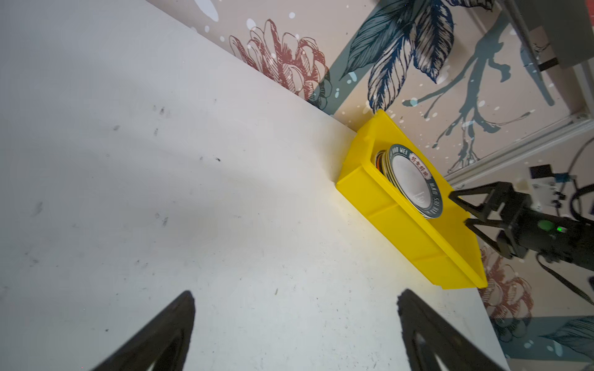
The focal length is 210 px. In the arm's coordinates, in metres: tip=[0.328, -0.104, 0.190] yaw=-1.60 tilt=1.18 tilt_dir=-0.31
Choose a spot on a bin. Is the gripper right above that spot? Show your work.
Bin: at (395, 225)
Where the gripper would land: (195, 325)
Offset right in the image ~ 0.336 m
Offset up in the image ~ 0.168 m
Image right, in the arm's axes = (cos(yaw), sin(yaw)) = (cos(-1.60), sin(-1.60)) = (-0.029, -1.000)
Image up, in the arm's axes = (-sin(yaw), cos(yaw)) = (1.000, -0.029)
Move = offset right * image right + offset up * image up = 0.336 * (-0.029, -1.000) + 0.168 * (1.000, -0.029) = (0.158, -0.341) m
Target = tip + move = (0.328, -0.104) + (0.158, -0.341) = (0.486, -0.445) m
Distance to move = sqrt(0.158**2 + (-0.341)**2) = 0.376 m
Lined up (within 0.02 m)? 0.376 >= 0.02, so no
